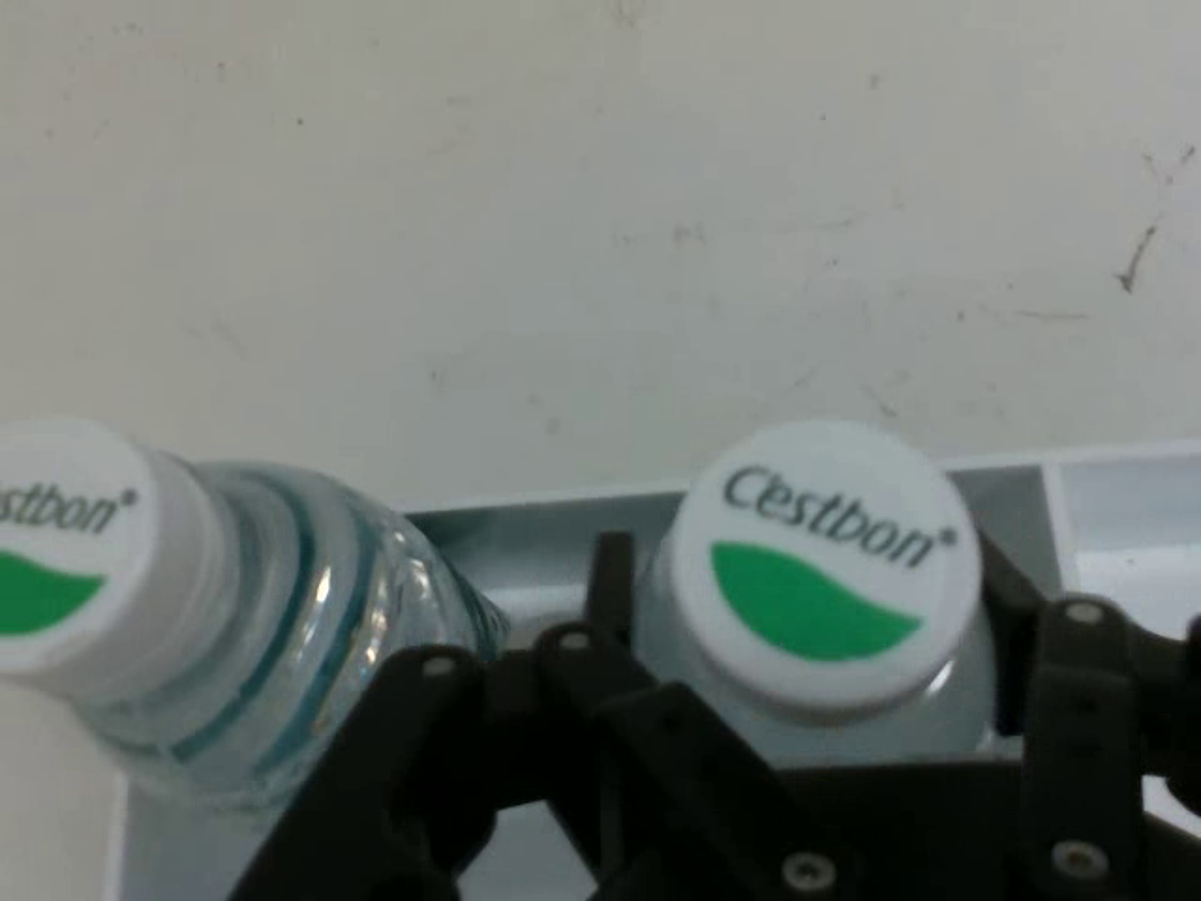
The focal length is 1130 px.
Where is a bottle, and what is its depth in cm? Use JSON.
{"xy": [211, 610], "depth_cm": 14.3}
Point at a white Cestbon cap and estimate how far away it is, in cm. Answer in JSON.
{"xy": [822, 577], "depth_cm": 14.5}
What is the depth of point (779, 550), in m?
0.15
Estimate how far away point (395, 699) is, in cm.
13.0
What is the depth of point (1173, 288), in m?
0.32
